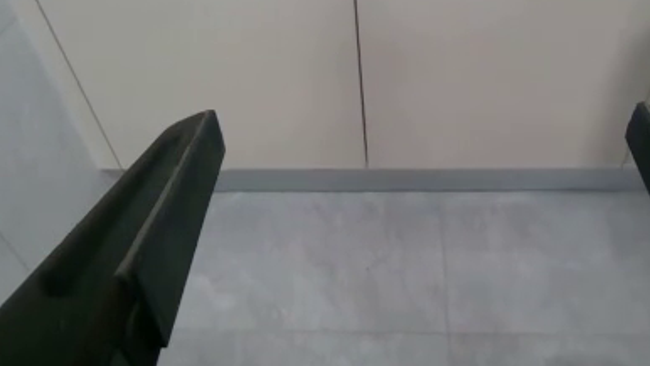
1. Distance of pixel (196, 17) from camera < 100 centimetres?
yes
2. In this picture, how far from the camera is pixel (430, 169) (centimeters)? Leave out the unit.
99.7
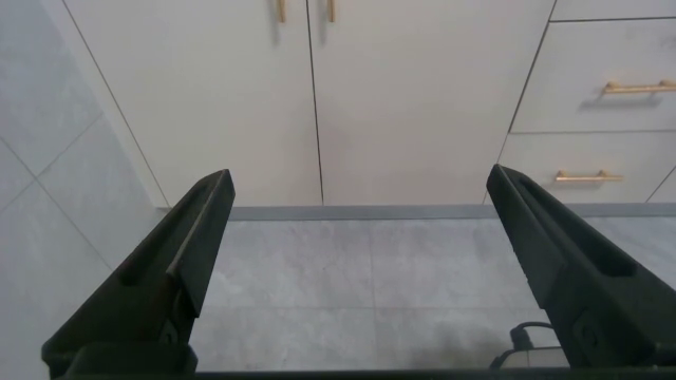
3. Distance of pixel (354, 223) from camera < 200 centimetres?
yes
4. In this picture, how far from the camera is the double cabinet doors seen at (306, 106) (centimeters)? Leave out the unit.
72.4
